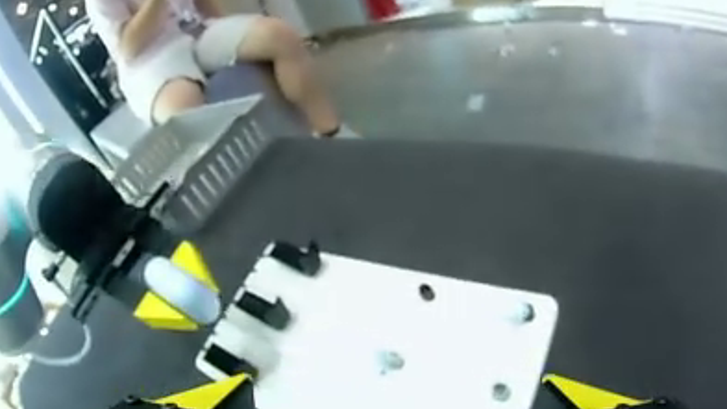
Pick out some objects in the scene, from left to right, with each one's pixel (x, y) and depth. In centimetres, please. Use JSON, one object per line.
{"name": "black clip", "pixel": [217, 356], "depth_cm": 30.2}
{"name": "black clip", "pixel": [274, 315], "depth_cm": 31.7}
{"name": "black clip", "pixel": [308, 261], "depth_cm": 34.4}

